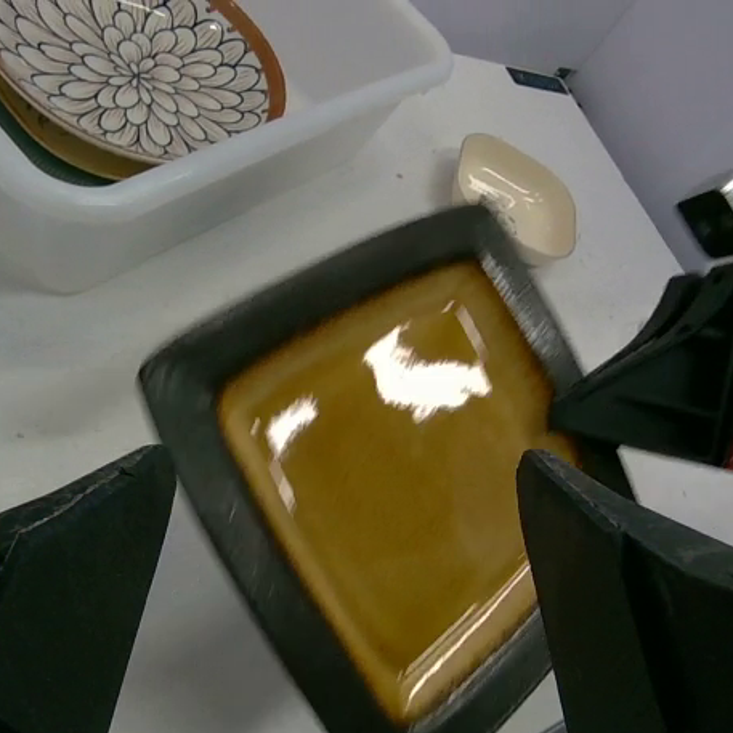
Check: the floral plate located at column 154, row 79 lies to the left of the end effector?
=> yes
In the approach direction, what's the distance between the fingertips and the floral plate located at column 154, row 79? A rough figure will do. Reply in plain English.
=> It's 377 millimeters.
